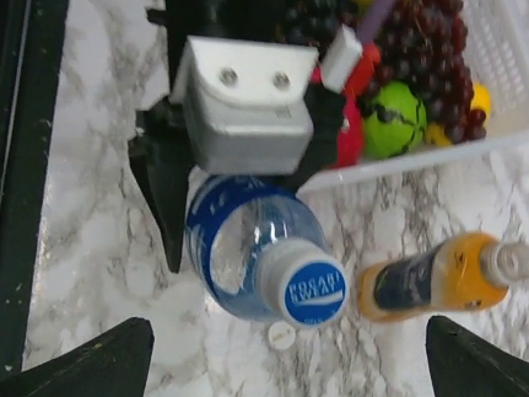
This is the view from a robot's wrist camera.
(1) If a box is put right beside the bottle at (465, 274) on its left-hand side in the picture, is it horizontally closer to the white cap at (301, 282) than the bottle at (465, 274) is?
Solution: yes
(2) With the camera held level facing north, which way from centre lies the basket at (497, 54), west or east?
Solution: east
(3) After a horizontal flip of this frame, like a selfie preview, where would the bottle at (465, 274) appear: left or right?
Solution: left
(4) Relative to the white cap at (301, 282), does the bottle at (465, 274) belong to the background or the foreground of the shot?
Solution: the background
